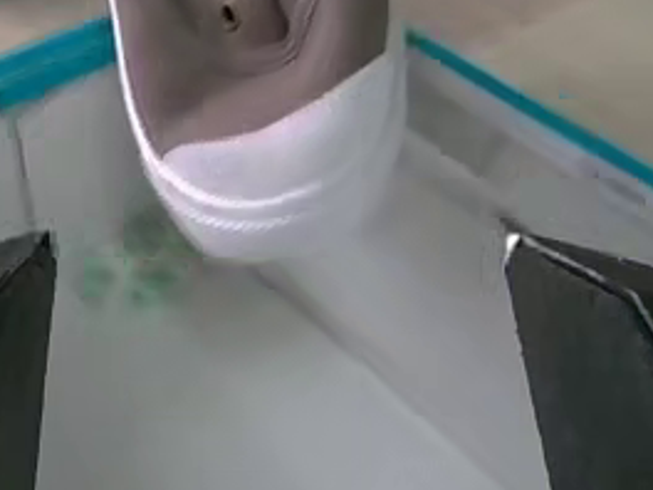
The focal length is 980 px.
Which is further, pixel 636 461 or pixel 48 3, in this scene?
pixel 48 3

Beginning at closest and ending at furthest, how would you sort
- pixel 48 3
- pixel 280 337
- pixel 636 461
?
1. pixel 636 461
2. pixel 280 337
3. pixel 48 3

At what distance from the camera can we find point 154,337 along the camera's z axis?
0.973 feet

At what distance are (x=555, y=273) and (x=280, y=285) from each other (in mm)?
222

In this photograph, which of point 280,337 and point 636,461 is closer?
point 636,461

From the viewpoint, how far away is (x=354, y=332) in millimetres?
300

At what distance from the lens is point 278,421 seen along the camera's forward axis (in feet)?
0.927

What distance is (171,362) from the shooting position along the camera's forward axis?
291mm

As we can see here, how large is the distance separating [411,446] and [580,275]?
0.199 m

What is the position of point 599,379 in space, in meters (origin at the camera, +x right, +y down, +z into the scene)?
(0.022, 0.011, 0.084)

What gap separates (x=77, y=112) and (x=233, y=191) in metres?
0.087

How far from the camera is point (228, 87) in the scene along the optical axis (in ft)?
0.798

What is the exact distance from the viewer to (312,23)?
0.239 m

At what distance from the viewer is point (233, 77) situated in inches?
9.63

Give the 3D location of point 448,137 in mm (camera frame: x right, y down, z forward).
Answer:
(38, -34, 311)

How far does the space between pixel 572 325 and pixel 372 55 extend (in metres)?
0.156

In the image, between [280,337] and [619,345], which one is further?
[280,337]

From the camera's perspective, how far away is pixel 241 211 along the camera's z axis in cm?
24.1

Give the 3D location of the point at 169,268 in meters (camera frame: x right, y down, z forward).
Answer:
(-0.052, 0.008, 0.317)

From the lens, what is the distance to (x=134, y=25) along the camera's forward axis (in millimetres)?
237

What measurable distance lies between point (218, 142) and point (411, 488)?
4.38 inches

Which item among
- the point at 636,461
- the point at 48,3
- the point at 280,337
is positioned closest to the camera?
the point at 636,461

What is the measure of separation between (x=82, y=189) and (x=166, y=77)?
0.088 m
